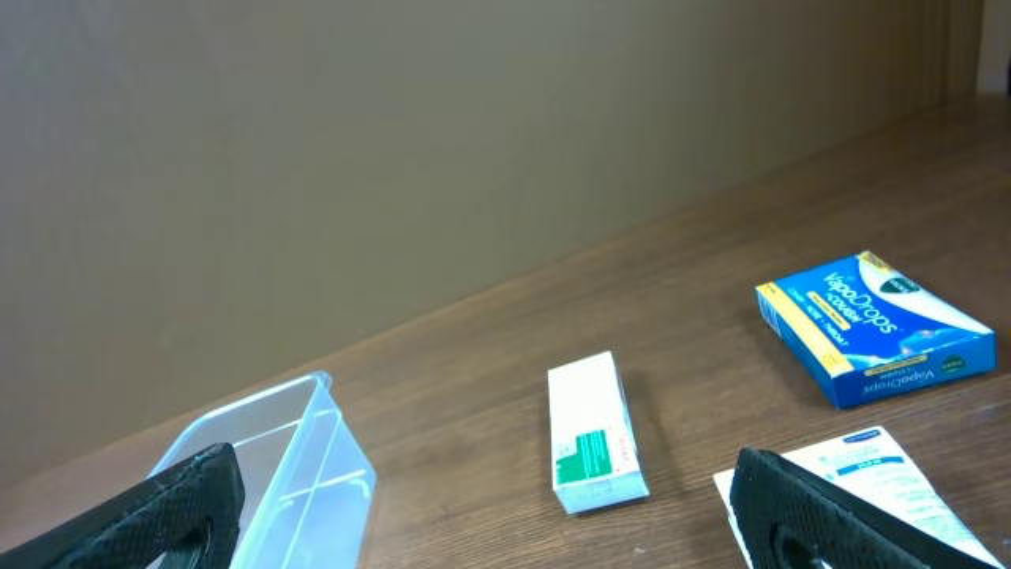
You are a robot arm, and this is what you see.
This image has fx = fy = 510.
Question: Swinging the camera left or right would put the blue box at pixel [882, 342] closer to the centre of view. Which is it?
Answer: right

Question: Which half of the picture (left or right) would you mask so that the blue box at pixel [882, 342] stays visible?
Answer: left

